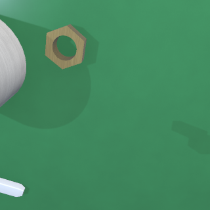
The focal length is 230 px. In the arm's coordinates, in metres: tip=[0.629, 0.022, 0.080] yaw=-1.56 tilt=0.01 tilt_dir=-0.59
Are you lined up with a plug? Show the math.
Plug: at (2, 185)
Where the gripper would land: (106, 80)
Offset right in the picture ≈ -0.127 m
Offset up in the picture ≈ -0.128 m
Picture right, in the arm's axes = (cos(yaw), sin(yaw)) = (cos(-1.56), sin(-1.56)) = (0.011, -1.000)
Picture up, in the arm's axes = (-sin(yaw), cos(yaw)) = (1.000, 0.011)
Move = offset right × picture right + offset up × picture up = -0.127 × (0.011, -1.000) + (-0.128) × (1.000, 0.011) = (-0.129, 0.126) m
New position = tip + move = (0.629, 0.022) + (-0.129, 0.126) = (0.500, 0.148) m
Distance to move = √((-0.129)² + 0.126²) = 0.180 m
Lined up (within 0.02 m)? 0.180 ≥ 0.02, so no
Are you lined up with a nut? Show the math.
Nut: at (55, 52)
Where the gripper would land: (106, 80)
Offset right in the picture ≈ -0.045 m
Offset up in the picture ≈ 0.029 m
Picture right, in the arm's axes = (cos(yaw), sin(yaw)) = (cos(-1.56), sin(-1.56)) = (0.011, -1.000)
Picture up, in the arm's axes = (-sin(yaw), cos(yaw)) = (1.000, 0.011)
Move = offset right × picture right + offset up × picture up = -0.045 × (0.011, -1.000) + 0.029 × (1.000, 0.011) = (0.029, 0.045) m
New position = tip + move = (0.629, 0.022) + (0.029, 0.045) = (0.658, 0.067) m
Distance to move = √(0.029² + 0.045²) = 0.054 m
Lined up (within 0.02 m)? 0.054 ≥ 0.02, so no
